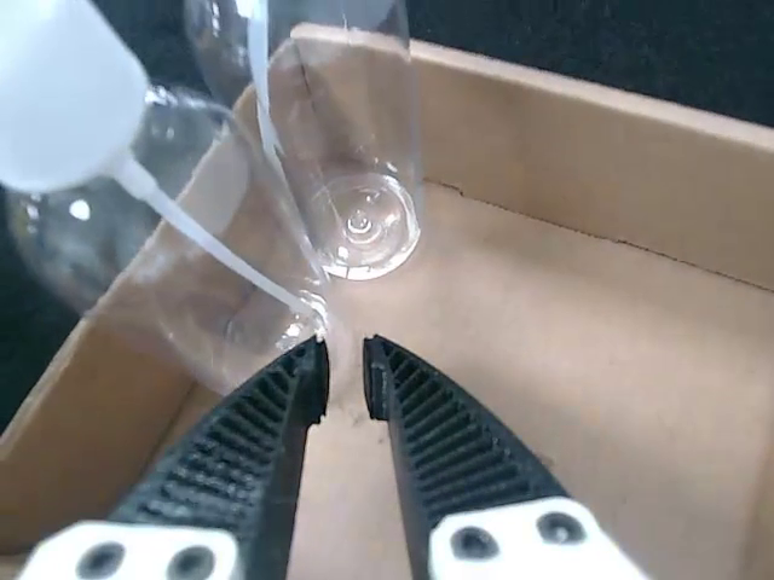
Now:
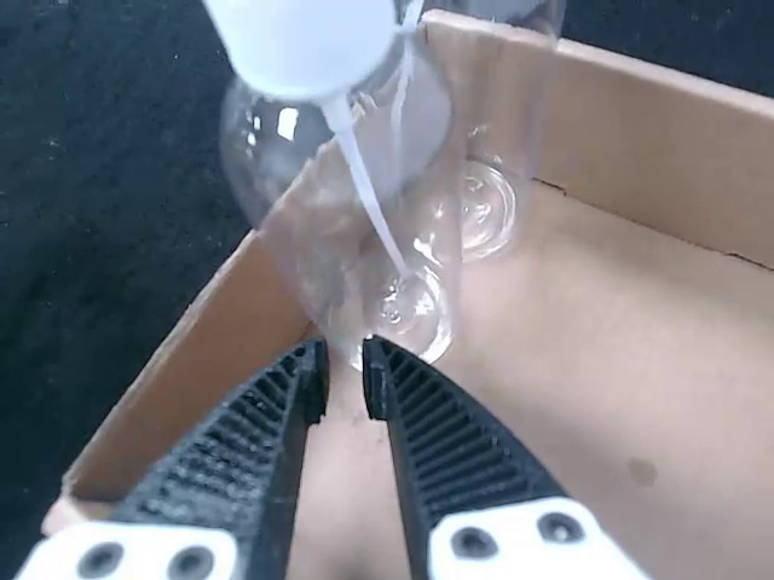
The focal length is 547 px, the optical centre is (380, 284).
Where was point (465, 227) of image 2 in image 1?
[362, 244]
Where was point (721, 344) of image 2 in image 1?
[618, 333]
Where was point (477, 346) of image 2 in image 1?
hidden
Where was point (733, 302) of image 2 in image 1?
[628, 290]
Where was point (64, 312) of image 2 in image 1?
out of view
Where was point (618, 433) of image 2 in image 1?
[523, 432]
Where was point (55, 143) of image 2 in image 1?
out of view
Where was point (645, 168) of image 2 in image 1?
[527, 167]
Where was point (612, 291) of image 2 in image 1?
[513, 290]
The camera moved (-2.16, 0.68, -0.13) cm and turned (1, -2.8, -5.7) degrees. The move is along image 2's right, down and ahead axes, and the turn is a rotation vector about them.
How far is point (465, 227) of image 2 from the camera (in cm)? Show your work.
In image 1: (362, 244)
Lens distortion: small
Corrected for the turn = (362, 244) rotated by (-1, 2.8, 5.7) degrees = (392, 253)
Disparity in x = 392 - 465 = -73 px
Pixels from centre = 392 - 380 = 12 px
Depth = (focal length * move right - pixels from centre * move ahead) / disparity = (547 * (-2.16) - 12 * (-0.13)) / (-73) = (-1181.52 - (-1.56)) / (-73) = -1179.96 / (-73) = 16.2 cm
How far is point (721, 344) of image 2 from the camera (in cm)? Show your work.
In image 1: (618, 333)
Lens distortion: small
Corrected for the turn = (618, 333) rotated by (-1, 2.8, 5.7) degrees = (644, 369)
Disparity in x = 644 - 721 = -77 px
Pixels from centre = 644 - 380 = 264 px
Depth = (focal length * move right - pixels from centre * move ahead) / disparity = (547 * (-2.16) - 264 * (-0.13)) / (-77) = (-1181.52 - (-34.32)) / (-77) = -1147.2 / (-77) = 14.9 cm
